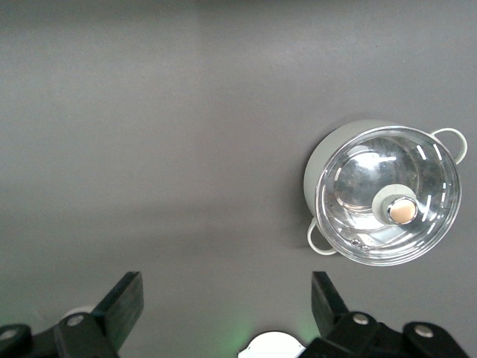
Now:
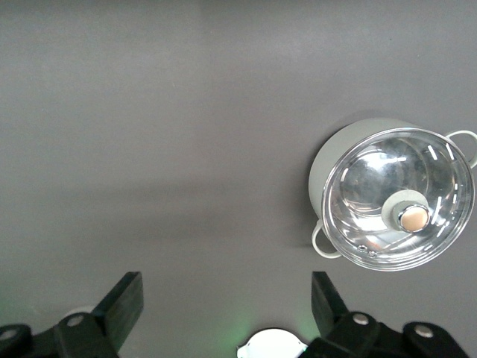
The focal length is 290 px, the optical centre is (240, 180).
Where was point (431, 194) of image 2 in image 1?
[422, 192]
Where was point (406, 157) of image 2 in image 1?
[396, 156]
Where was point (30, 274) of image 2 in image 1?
[34, 279]
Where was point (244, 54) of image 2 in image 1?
[240, 63]
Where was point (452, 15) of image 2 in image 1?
[432, 24]
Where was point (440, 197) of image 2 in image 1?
[430, 195]
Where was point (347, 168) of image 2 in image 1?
[340, 167]
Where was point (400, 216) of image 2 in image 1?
[389, 209]
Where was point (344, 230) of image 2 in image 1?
[338, 228]
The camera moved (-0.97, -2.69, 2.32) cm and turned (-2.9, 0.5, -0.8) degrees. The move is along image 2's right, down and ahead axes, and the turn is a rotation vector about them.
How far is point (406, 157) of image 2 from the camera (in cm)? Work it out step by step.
In image 1: (396, 156)
Lens distortion: small
Without the rotation = (396, 156) rotated by (2.9, -0.5, 0.8) degrees = (394, 143)
Shift in y = 143 - 157 = -14 px
Pixels from centre = 143 - 180 = -37 px
Depth = (focal length · move down - pixels from centre · move ahead) / shift = (290 · (-2.69) - (-37) · 2.32) / (-14) = (-780.1 - (-85.84)) / (-14) = -694.26 / (-14) = 49.6 cm
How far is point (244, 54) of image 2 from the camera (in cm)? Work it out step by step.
In image 1: (240, 63)
Lens distortion: small
Without the rotation = (240, 63) rotated by (2.9, -0.5, 0.8) degrees = (239, 46)
Shift in y = 46 - 54 = -8 px, too small to triangulate
Depth by eye ≈ 52.7 cm
